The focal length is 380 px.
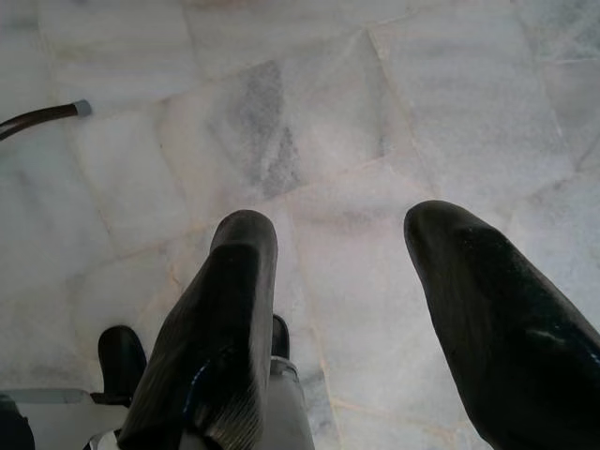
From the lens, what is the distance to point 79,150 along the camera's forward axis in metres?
0.69

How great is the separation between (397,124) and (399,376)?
1.438ft

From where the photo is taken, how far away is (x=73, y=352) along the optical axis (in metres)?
0.65

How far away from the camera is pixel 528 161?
67.7 cm

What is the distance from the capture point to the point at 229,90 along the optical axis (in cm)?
69.7

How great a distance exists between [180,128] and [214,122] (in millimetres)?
63

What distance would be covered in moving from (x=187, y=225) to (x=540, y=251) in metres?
0.62

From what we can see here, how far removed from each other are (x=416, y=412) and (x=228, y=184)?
501 mm

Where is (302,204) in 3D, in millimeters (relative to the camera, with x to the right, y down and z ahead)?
(1, -30, 668)

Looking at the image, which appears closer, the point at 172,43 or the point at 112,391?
the point at 112,391

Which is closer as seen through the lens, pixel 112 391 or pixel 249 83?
pixel 112 391

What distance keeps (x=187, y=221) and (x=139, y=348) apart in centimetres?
22.7

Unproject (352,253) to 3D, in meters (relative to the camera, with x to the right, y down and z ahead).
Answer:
(0.087, 0.055, 0.656)

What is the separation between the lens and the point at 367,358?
635 mm

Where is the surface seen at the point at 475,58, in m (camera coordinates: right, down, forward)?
(0.324, -0.304, 0.702)

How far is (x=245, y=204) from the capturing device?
2.194ft

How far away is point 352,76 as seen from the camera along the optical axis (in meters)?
0.70

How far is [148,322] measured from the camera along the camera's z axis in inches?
25.55

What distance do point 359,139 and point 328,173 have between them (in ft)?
0.28

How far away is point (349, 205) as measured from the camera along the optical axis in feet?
2.19
